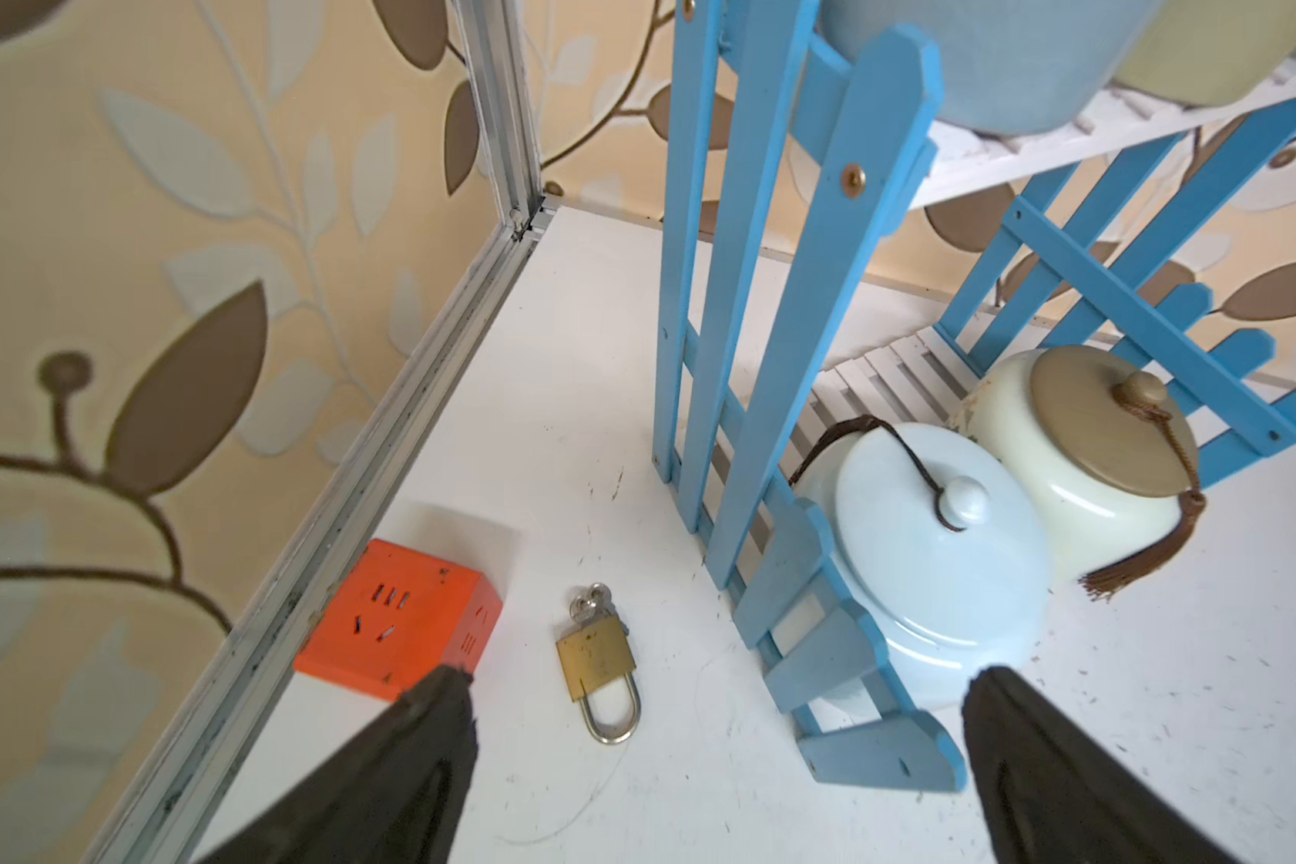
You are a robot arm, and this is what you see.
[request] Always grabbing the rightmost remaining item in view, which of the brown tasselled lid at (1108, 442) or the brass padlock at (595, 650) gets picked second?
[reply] The brass padlock.
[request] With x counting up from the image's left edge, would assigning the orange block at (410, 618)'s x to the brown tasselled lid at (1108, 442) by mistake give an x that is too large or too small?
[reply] Too small.
